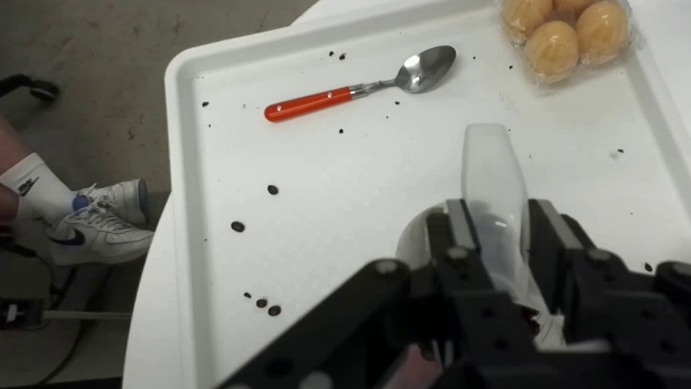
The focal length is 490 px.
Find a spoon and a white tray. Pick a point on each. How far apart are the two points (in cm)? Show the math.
Spoon: at (313, 102), depth ≈ 46.3 cm
White tray: at (184, 221), depth ≈ 43.0 cm
Offset across the image ≈ 15.4 cm
Depth offset = 46.3 - 43.0 = 3.3 cm
Straight-line distance = sqrt(offset across the image^2 + depth offset^2) = sqrt(15.4^2 + 3.3^2) = 15.7 cm
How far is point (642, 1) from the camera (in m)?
0.490
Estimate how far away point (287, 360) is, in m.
0.091
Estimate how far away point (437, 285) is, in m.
0.123
